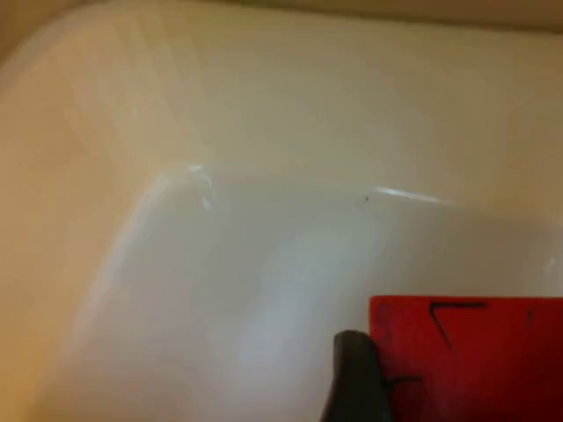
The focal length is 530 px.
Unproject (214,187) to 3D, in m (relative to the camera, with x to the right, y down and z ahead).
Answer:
(-0.041, -0.024, 0.333)

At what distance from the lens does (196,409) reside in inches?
10.46

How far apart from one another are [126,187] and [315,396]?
16.0 centimetres

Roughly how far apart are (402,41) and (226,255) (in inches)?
5.82

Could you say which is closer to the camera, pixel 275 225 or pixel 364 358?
pixel 364 358

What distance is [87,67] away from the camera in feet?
0.849

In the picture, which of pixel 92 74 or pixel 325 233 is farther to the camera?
pixel 325 233

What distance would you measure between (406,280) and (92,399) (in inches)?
6.80

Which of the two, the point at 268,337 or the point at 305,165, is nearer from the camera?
the point at 268,337

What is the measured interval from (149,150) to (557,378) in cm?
26.2

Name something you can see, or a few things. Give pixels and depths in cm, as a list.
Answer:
- box floor (247, 291): 29.6 cm
- block (475, 360): 10.7 cm

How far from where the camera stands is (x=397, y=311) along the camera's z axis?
11.3 centimetres

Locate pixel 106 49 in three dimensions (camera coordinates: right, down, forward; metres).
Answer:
(-0.084, -0.085, 0.261)

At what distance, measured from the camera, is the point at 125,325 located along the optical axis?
29.2 centimetres

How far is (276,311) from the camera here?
0.288m

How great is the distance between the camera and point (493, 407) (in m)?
0.105

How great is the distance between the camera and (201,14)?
0.251 meters

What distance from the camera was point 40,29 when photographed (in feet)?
0.787
